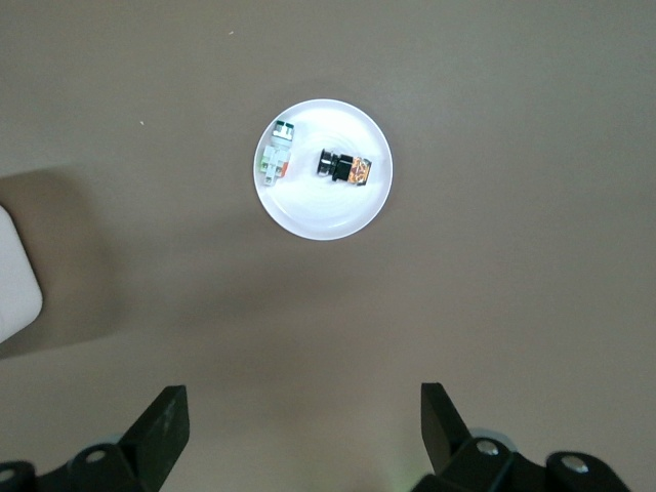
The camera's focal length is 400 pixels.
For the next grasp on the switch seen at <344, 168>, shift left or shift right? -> right
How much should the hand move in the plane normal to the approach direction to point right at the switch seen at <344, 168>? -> Right: 3.3 cm and up: 12.0 cm.
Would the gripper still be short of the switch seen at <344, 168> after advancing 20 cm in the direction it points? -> Yep.
